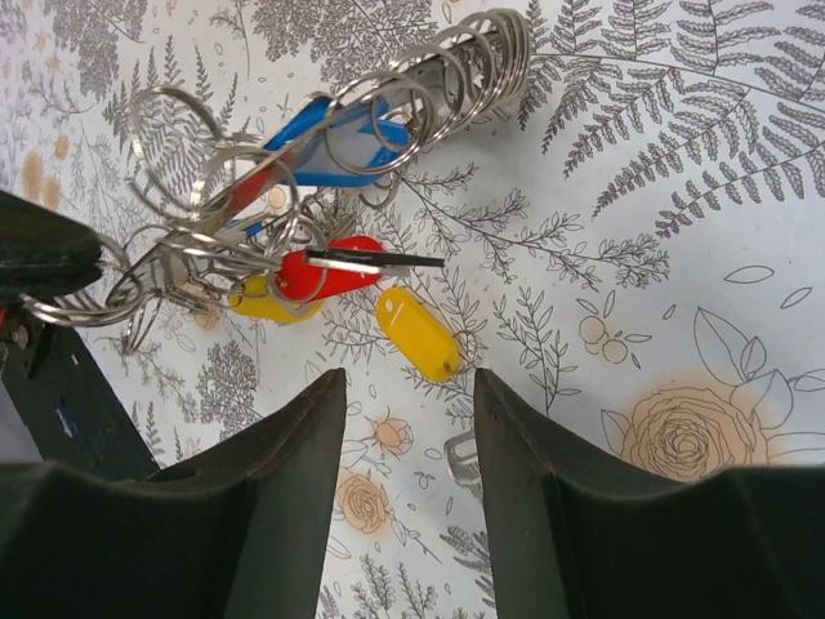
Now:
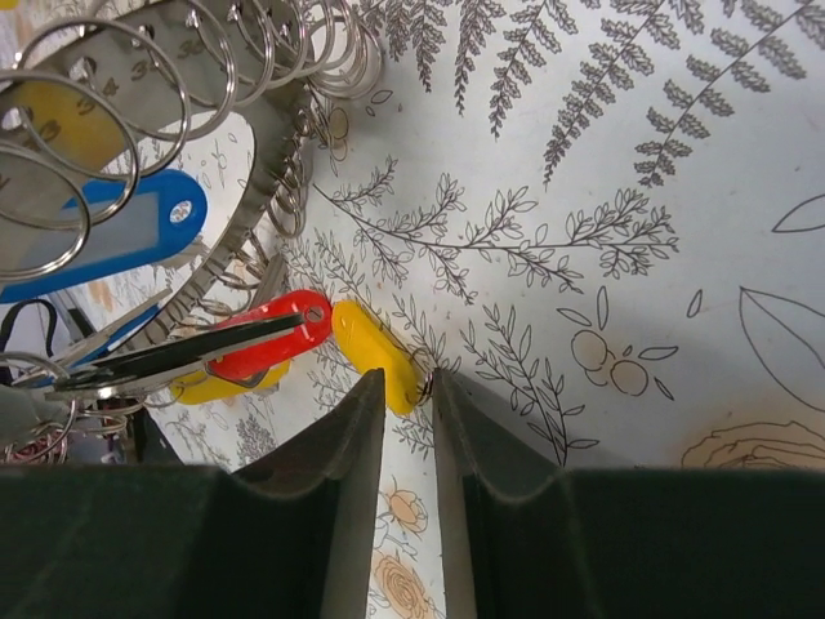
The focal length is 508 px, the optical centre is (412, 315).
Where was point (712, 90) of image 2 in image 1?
[712, 194]
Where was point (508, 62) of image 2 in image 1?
[590, 133]
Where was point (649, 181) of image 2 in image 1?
[662, 233]
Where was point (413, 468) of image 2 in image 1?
[412, 401]
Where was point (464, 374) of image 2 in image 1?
[486, 333]
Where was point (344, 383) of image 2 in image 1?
[363, 326]
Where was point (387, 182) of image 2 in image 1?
[463, 180]
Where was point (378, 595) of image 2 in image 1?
[334, 509]
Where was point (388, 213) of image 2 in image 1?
[457, 203]
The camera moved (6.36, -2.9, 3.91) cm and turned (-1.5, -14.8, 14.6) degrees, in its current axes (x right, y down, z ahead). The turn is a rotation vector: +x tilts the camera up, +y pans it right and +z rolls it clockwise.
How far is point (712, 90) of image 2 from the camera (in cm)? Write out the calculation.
Match in image 1: (712, 194)
Lens distortion: small
Corrected for the turn = (712, 194) rotated by (1.5, 14.8, -14.6) degrees = (873, 45)
Parallax in x = 873 - 712 = 161 px
Pixels from centre = 873 - 412 = 461 px
Depth = (focal length * move right - pixels from centre * move ahead) / parallax = (508 * 6.36 - 461 * 3.91) / 161 = (3230.88 - 1802.51) / 161 = 1428.37 / 161 = 8.9 cm
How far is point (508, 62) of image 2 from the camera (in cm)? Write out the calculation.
Match in image 1: (590, 133)
Lens distortion: small
Corrected for the turn = (590, 133) rotated by (1.5, 14.8, -14.6) degrees = (693, 31)
Parallax in x = 693 - 508 = 185 px
Pixels from centre = 693 - 412 = 281 px
Depth = (focal length * move right - pixels from centre * move ahead) / parallax = (508 * 6.36 - 281 * 3.91) / 185 = (3230.88 - 1098.71) / 185 = 2132.17 / 185 = 11.5 cm
